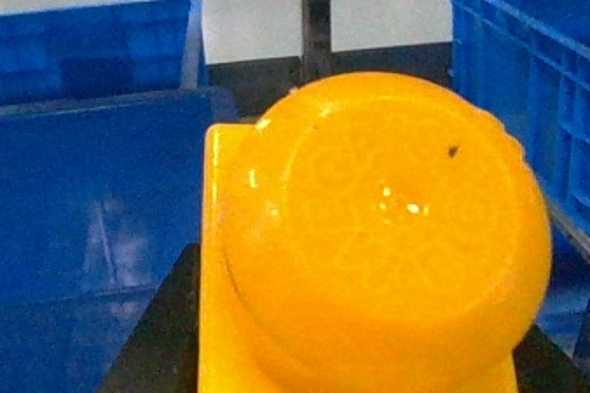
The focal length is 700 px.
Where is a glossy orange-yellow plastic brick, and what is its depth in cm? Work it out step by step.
Pixel: (379, 247)
Edges: (201, 294), (539, 300)
Apparent size = sqrt((539 - 201)^2 + (300 - 294)^2) = 338 px
Real size: about 3.2 cm
Depth = focal length * real size / apparent size = 700 * 3.2 / 338 = 6.6 cm
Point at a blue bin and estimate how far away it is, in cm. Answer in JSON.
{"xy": [126, 46], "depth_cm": 97.5}
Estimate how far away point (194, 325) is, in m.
0.07
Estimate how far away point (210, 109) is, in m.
0.53
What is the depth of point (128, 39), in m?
0.97
